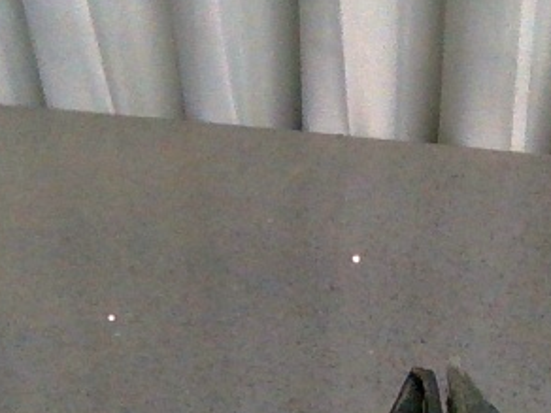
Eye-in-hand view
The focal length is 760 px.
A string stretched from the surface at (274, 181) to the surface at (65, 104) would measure 269 millimetres.
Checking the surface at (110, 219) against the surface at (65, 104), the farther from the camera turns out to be the surface at (65, 104).
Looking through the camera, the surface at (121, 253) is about 582 millimetres away.
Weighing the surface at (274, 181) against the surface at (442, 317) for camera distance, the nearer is the surface at (442, 317).
